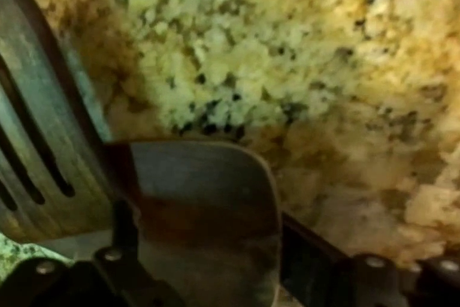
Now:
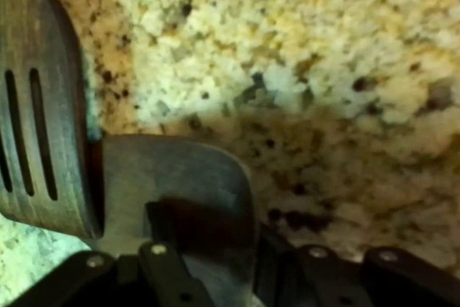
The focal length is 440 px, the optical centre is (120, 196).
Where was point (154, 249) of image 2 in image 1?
on the gripper
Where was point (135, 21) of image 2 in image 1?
out of view
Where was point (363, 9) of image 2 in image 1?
out of view
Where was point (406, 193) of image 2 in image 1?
out of view
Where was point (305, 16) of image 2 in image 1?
out of view
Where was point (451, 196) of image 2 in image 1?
out of view
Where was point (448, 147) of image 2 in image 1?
out of view
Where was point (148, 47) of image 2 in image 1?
out of view
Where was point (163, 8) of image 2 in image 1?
out of view
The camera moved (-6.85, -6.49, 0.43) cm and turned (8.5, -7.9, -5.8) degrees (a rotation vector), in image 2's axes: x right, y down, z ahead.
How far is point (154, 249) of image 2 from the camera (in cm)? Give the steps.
Match in image 1: it moves with the camera, so can't triangulate
Depth ≈ 12.7 cm
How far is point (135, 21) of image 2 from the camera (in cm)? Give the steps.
Match in image 1: out of view, so can't triangulate
Depth ≈ 18.1 cm
